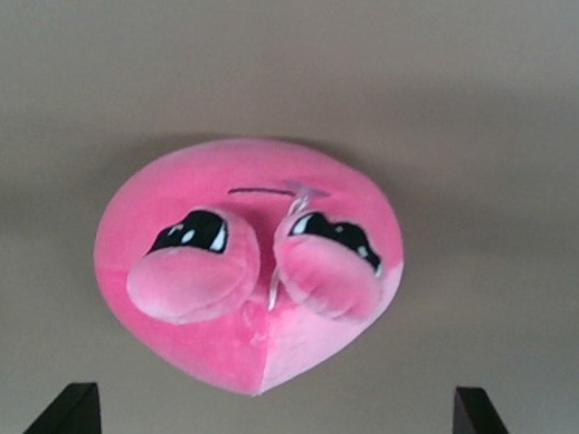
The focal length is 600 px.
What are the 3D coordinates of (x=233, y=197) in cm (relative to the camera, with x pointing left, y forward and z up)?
(2.8, 30.5, 1.0)

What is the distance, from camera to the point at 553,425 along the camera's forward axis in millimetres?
515

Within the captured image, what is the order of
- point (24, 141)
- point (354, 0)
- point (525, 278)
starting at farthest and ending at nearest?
point (525, 278) > point (24, 141) > point (354, 0)

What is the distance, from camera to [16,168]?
41.6 centimetres

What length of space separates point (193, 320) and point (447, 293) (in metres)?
0.262

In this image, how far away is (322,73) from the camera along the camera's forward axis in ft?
1.295

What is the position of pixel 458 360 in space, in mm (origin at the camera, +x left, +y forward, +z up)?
(-137, 486, -116)

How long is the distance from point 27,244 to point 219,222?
0.230 meters

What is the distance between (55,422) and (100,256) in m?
0.232

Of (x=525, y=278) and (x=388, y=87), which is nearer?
(x=388, y=87)

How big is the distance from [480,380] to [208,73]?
32.7 cm

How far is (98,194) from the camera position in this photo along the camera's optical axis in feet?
1.391

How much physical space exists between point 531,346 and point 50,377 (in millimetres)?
382

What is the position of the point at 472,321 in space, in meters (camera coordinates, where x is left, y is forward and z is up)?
(-0.145, 0.472, -0.083)

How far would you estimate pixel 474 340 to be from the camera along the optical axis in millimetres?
479

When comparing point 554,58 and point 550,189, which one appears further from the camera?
point 550,189

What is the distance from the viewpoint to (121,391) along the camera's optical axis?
0.488 metres

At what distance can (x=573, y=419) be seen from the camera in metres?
0.513

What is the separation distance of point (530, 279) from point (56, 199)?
1.164 feet

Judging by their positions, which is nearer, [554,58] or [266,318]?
[266,318]

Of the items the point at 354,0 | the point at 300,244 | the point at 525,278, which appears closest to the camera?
the point at 300,244

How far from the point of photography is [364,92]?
400mm

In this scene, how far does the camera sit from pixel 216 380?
1.122 feet
